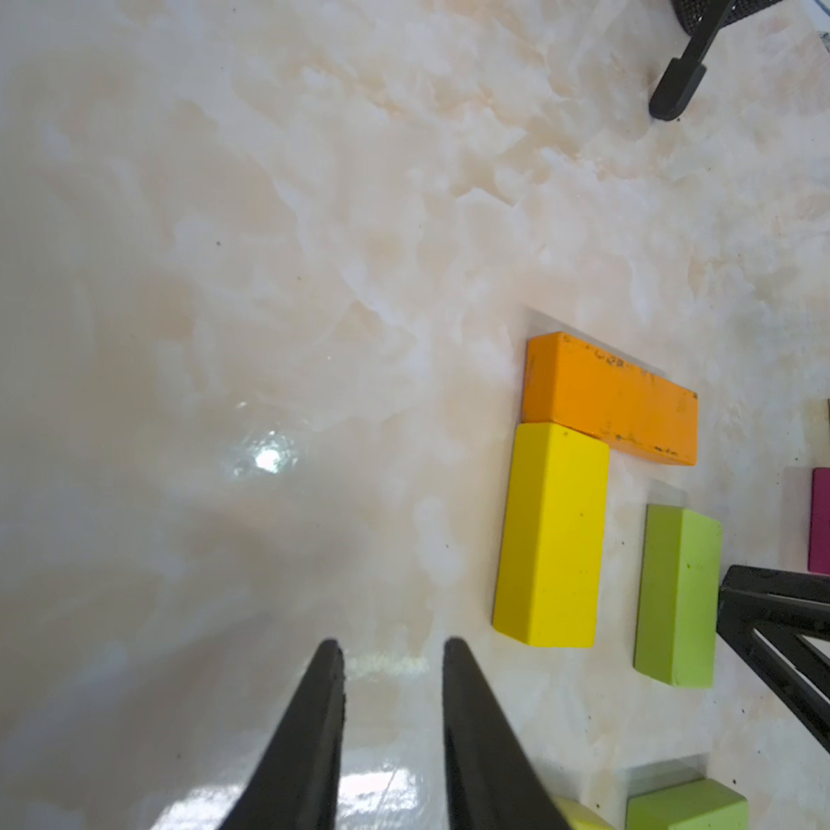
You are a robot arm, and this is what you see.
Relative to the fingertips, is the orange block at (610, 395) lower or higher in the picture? Higher.
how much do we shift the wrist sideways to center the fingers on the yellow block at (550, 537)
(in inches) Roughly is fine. Right by 2 inches.
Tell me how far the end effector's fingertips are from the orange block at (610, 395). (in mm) 110 millimeters.
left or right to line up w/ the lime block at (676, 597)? Right.
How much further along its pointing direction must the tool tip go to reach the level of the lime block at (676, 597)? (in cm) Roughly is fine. 6 centimeters.
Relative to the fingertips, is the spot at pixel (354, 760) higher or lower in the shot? Lower.
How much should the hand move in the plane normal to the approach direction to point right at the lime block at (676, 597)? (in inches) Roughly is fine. Right by 4 inches, then down by 2 inches.
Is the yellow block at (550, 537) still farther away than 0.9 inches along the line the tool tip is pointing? Yes.
